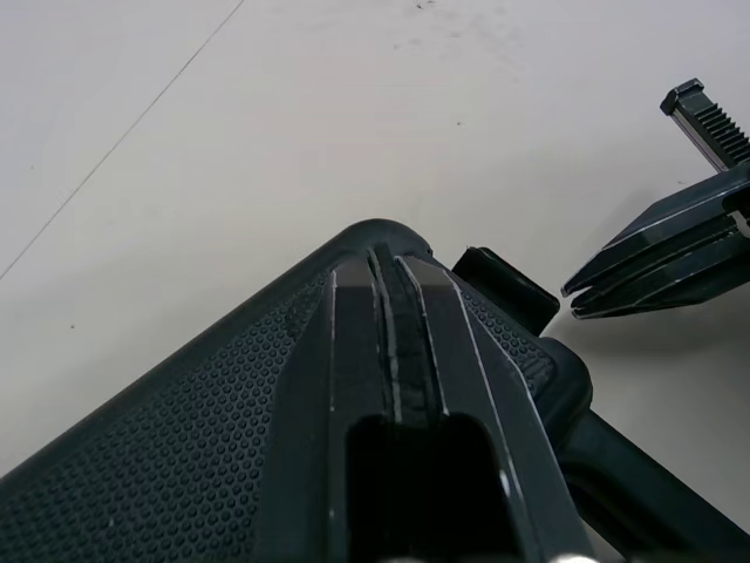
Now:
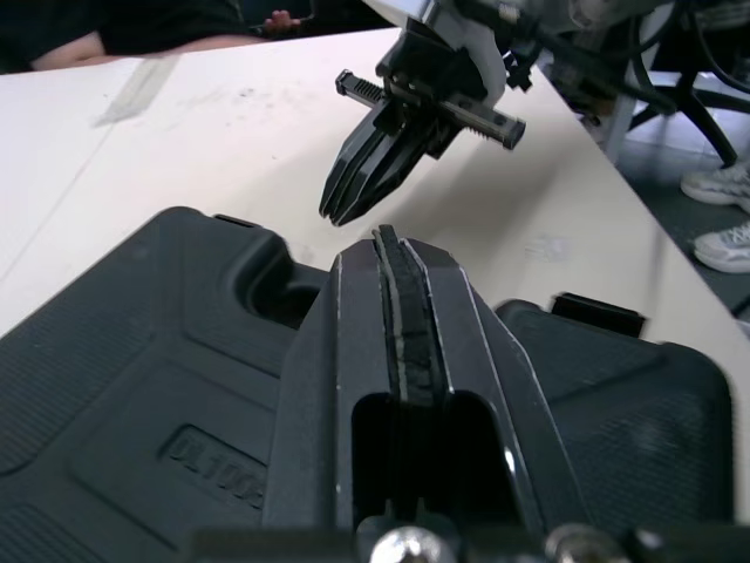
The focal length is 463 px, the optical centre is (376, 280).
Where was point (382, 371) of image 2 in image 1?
on the gripper
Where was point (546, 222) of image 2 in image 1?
out of view
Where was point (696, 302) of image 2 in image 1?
out of view
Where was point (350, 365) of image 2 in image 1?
on the gripper
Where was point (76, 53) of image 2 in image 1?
out of view
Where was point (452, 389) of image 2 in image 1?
on the gripper
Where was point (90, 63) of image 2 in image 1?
out of view
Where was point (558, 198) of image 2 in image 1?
out of view
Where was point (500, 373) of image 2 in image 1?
on the gripper
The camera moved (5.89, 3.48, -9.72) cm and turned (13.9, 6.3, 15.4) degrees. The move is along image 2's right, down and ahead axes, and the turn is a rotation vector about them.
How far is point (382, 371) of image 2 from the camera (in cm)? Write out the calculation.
In image 1: it moves with the camera, so can't triangulate
Estimated depth ≈ 5.9 cm
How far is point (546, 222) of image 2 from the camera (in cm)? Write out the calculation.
In image 1: out of view, so can't triangulate
Estimated depth ≈ 29.0 cm
